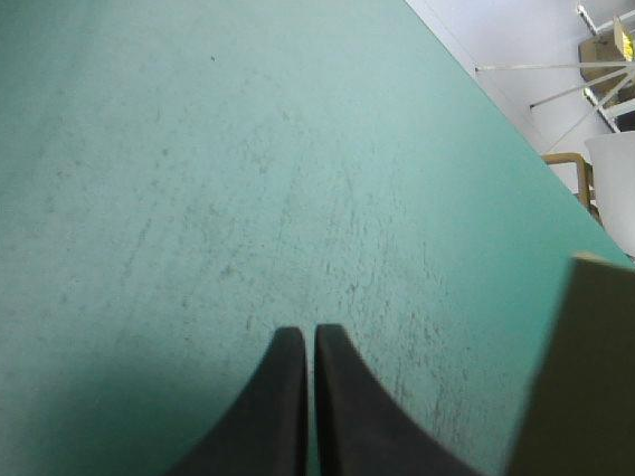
> How far back is the spot at pixel (565, 259) relative to the spot at pixel (100, 210), as seen by the camera?
A. 21.6 cm
B. 46.3 cm
B
> Checking: how far is the spot at pixel (627, 95) from my camera right now?
A. 93.8 cm
B. 177.6 cm
C. 336.3 cm
D. 636.8 cm
C
> Estimate the distance between the camera and the spot at pixel (219, 473).
A. 2.7 cm
B. 4.3 cm
C. 6.8 cm
C
> If I'm looking through this camera, how far away is the spot at pixel (428, 39)?
A. 7.3 cm
B. 63.0 cm
C. 30.7 cm
D. 15.0 cm
B
> Tell me the distance from the viewpoint to the spot at pixel (319, 73).
A. 182.6 cm
B. 91.3 cm
C. 45.6 cm
C
